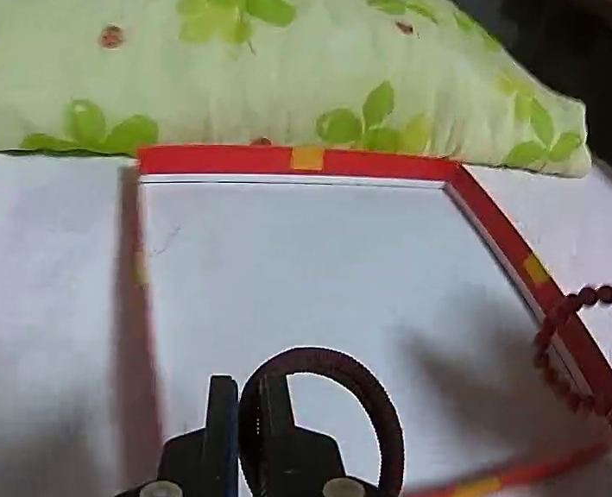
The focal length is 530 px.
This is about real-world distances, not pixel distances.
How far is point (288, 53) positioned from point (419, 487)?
328mm

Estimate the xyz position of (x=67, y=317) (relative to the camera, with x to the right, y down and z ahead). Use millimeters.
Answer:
(-128, 37, 263)

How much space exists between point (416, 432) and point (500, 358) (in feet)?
0.29

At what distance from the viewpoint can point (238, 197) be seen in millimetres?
370

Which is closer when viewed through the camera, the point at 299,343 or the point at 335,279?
the point at 299,343

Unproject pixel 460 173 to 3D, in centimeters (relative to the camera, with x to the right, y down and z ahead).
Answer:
(13.4, -6.4, 43.9)

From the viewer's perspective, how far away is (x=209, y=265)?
1.028 feet

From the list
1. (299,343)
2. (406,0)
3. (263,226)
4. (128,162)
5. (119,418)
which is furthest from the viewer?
(406,0)

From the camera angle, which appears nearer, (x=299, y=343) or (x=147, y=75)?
(x=299, y=343)

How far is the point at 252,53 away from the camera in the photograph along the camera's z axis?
396 mm

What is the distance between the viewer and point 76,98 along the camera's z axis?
0.35 metres

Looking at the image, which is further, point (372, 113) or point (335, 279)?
point (372, 113)

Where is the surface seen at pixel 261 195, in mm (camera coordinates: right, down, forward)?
(-32, -38, 377)

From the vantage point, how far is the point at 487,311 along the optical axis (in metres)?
0.34

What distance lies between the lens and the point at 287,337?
11.17 inches

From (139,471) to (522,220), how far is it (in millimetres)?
396

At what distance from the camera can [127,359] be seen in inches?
10.02

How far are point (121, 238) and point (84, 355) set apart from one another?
0.313 ft

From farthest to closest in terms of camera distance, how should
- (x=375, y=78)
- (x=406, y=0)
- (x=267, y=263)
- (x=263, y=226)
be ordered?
(x=406, y=0) → (x=375, y=78) → (x=263, y=226) → (x=267, y=263)

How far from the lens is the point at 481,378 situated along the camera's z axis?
29.5cm

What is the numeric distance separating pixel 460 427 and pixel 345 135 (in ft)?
0.88

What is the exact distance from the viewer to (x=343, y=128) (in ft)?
1.45

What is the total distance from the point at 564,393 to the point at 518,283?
0.10 meters
